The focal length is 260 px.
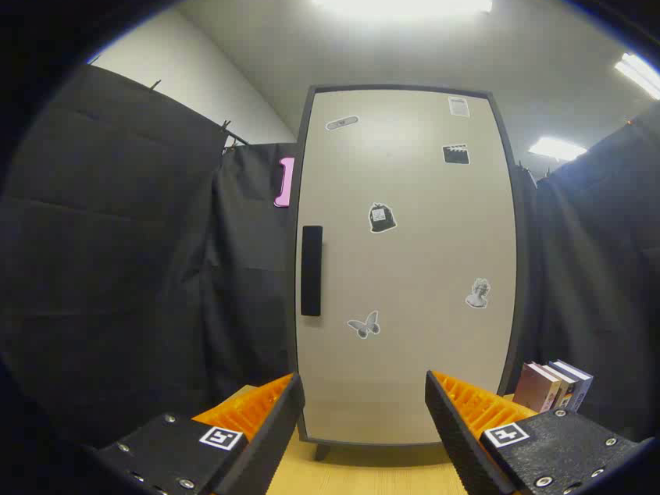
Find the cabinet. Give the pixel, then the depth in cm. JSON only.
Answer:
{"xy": [404, 266], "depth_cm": 35.7}

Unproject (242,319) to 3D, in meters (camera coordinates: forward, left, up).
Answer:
(1.105, 0.418, -0.372)

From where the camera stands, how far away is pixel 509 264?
1.056ft

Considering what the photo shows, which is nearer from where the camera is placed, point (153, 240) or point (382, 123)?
point (382, 123)

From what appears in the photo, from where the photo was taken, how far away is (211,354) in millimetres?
1088

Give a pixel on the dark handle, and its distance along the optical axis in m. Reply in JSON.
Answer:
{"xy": [310, 270], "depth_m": 0.361}

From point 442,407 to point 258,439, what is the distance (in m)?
0.088

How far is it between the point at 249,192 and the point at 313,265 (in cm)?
100.7

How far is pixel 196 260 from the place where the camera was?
116.3 centimetres

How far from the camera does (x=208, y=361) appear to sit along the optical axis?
1081 millimetres

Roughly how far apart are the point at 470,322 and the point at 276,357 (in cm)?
95.3

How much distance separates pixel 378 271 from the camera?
0.364 meters

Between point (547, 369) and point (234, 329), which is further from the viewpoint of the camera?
point (234, 329)

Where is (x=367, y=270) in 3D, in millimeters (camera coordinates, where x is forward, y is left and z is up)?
(368, -54, -38)

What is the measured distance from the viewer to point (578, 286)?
0.611m

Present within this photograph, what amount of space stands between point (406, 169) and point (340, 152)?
0.113 meters

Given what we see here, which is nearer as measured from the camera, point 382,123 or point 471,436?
point 471,436

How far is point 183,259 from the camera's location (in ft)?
3.645

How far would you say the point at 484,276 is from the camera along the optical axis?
33.0cm
